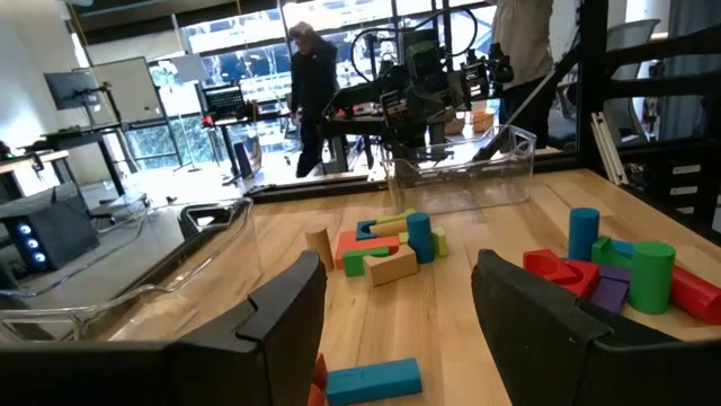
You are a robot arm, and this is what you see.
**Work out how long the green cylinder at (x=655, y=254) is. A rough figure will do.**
6 centimetres.

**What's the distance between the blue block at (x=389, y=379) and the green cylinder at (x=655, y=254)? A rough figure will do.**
24 centimetres.

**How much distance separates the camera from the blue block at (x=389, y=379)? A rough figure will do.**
27 centimetres.

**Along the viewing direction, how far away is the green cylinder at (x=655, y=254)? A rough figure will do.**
30 centimetres.

